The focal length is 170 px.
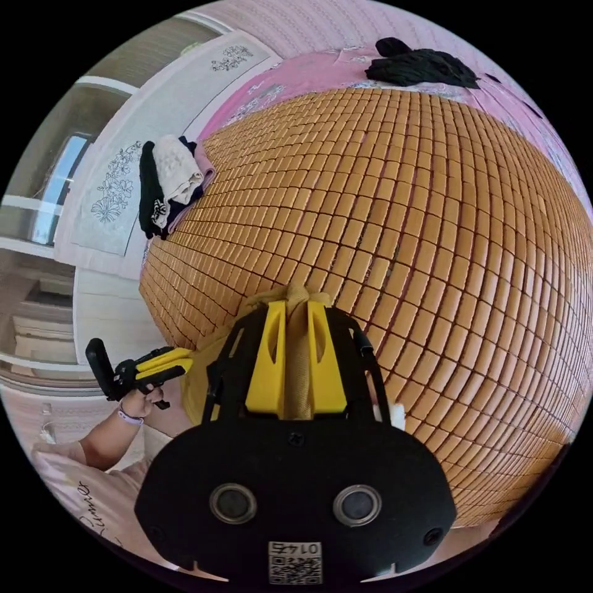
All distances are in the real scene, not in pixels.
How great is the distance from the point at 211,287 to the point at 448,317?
0.391 metres

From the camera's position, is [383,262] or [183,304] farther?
[183,304]

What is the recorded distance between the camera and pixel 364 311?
0.639 feet

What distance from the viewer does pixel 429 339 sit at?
15.7 cm

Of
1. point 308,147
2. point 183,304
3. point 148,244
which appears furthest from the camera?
point 148,244

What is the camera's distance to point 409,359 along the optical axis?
0.541 feet

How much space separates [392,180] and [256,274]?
0.826 ft

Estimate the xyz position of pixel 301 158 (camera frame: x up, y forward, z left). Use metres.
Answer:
(0.275, 0.261, -0.007)

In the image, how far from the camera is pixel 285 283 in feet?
0.806

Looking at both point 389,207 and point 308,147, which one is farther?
point 308,147

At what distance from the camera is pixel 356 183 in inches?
8.28

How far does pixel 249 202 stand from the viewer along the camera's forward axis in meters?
0.307

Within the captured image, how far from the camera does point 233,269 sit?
0.304 metres

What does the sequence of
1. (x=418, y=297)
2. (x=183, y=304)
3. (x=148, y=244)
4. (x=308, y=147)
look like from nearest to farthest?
1. (x=418, y=297)
2. (x=308, y=147)
3. (x=183, y=304)
4. (x=148, y=244)

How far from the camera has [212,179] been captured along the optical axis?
399 mm

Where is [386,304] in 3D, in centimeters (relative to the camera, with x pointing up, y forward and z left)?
(0.0, 18.4, -10.2)

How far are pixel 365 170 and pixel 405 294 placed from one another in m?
0.197

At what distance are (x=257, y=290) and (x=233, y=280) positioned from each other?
0.063m

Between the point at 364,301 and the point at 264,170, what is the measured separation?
0.336 m

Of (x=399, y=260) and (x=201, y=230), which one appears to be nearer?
(x=399, y=260)

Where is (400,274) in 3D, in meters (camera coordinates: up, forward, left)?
(0.034, 0.179, -0.120)

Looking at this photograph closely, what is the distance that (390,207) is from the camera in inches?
7.40

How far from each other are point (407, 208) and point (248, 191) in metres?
0.304
